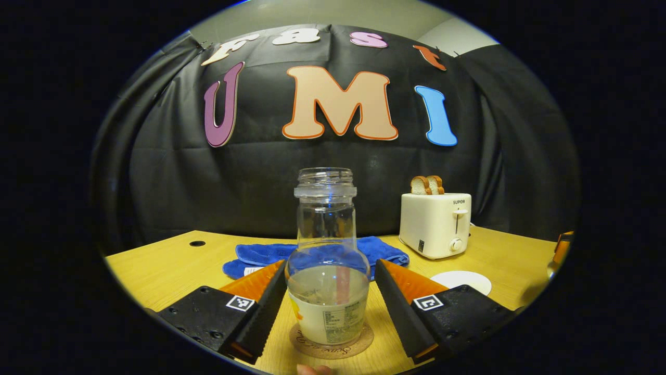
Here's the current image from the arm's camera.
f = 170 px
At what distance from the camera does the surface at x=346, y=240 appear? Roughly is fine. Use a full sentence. From where the picture was taken, the surface at x=346, y=240 is about 105 millimeters away.
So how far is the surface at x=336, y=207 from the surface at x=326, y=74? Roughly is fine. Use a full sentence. From the surface at x=336, y=207 to the surface at x=326, y=74 it is 555 millimeters.
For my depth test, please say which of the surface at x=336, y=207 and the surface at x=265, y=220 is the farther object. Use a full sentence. Of the surface at x=336, y=207 and the surface at x=265, y=220, the one sitting further away is the surface at x=265, y=220.
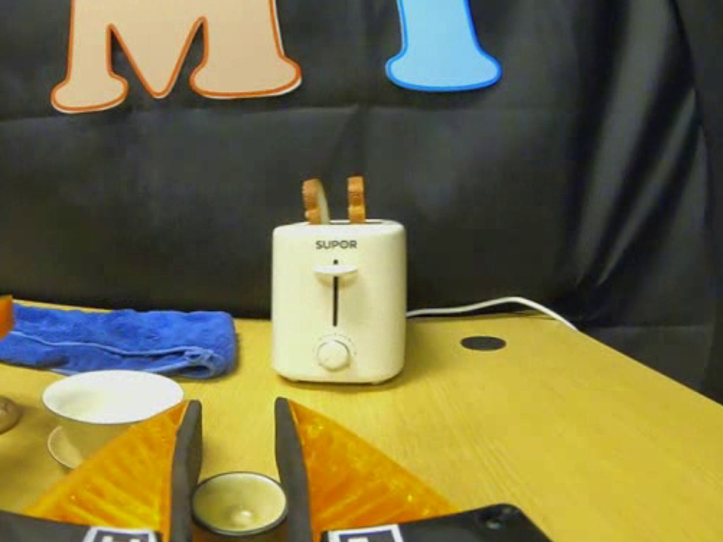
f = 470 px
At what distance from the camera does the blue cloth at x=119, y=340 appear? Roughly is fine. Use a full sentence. From where the picture was taken, the blue cloth at x=119, y=340 is about 448 millimeters away.
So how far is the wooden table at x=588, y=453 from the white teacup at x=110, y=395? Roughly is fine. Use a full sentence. From the wooden table at x=588, y=453 to the white teacup at x=110, y=395 it is 327 millimeters.
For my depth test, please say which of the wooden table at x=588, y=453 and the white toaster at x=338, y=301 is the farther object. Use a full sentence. Of the wooden table at x=588, y=453 and the white toaster at x=338, y=301, the one sitting further away is the white toaster.
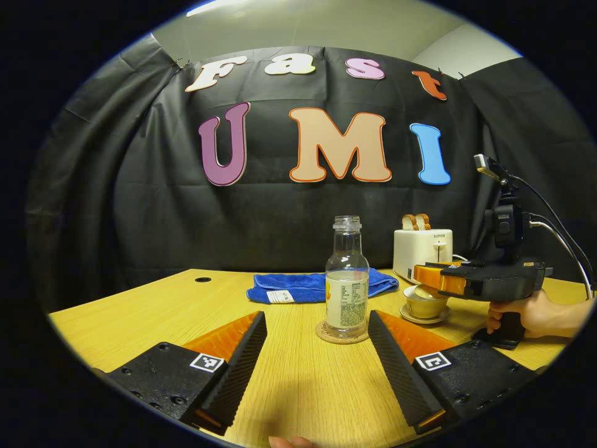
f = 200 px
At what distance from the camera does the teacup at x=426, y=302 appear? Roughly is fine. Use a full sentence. From where the picture was taken, the teacup at x=426, y=302 is about 240 millimeters away.
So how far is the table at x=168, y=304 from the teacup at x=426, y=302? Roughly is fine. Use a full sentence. From the table at x=168, y=304 to the teacup at x=426, y=302 it is 521 millimeters.
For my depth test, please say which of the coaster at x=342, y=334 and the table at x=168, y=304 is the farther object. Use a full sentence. Of the coaster at x=342, y=334 and the table at x=168, y=304, the one sitting further away is the table.
